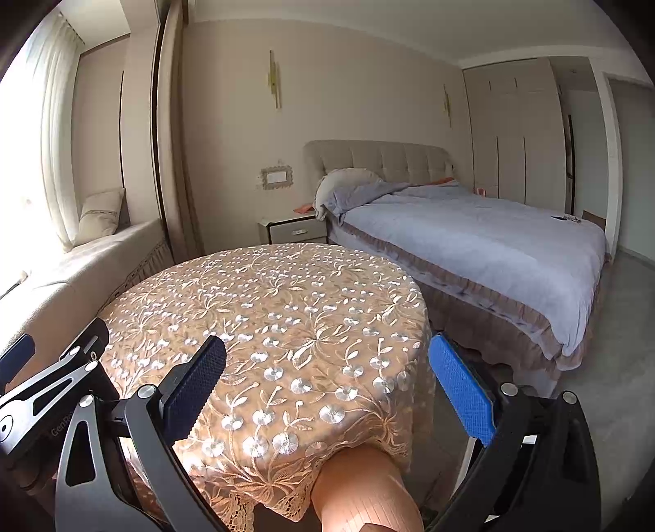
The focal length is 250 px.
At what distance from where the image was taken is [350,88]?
2022 mm

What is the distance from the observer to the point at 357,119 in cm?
216.3

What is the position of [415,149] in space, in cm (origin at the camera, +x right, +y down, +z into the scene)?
(99.2, -133.2, 247.2)

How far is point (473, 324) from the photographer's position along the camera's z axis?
89.6 cm

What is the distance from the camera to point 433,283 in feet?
3.533

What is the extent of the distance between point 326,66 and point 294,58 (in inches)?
12.91

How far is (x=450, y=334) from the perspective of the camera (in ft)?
3.399

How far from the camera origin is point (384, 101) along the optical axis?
7.223 ft

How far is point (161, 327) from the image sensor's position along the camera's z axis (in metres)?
0.386

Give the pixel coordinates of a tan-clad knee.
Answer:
(360, 487)

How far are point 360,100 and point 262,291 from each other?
2408mm

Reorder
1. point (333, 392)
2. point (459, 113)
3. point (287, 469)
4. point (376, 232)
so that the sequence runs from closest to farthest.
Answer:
1. point (287, 469)
2. point (333, 392)
3. point (376, 232)
4. point (459, 113)

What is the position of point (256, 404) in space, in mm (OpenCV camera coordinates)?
(-76, 148, 238)

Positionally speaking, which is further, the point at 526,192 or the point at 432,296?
the point at 526,192

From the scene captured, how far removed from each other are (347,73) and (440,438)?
9.284 feet

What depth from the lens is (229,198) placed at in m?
1.925

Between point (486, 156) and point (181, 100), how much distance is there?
3686 mm

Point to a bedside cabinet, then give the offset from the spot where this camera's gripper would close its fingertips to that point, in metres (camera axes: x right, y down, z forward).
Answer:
[295, 229], offset (-0.231, -0.326, 1.706)

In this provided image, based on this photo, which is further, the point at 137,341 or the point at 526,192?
the point at 526,192

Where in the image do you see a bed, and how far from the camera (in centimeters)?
(471, 241), 88.5 centimeters
